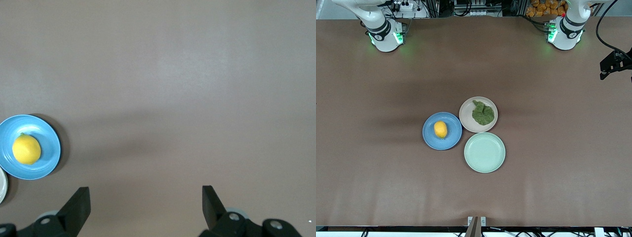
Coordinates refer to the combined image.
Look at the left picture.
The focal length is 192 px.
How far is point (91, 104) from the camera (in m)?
0.564
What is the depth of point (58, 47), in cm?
54.0
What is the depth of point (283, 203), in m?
0.608
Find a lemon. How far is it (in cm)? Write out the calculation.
Position in the image: (26, 149)
Edges: (20, 162), (33, 137)
Size in the image = √((33 - 20)² + (162 - 137)²) = 28 px
Real size ≈ 7.5 cm
Depth = focal length · real size / size in the image = 192 · 7.5 / 28 = 51.4 cm
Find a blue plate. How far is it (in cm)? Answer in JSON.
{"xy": [48, 162], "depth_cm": 57.4}
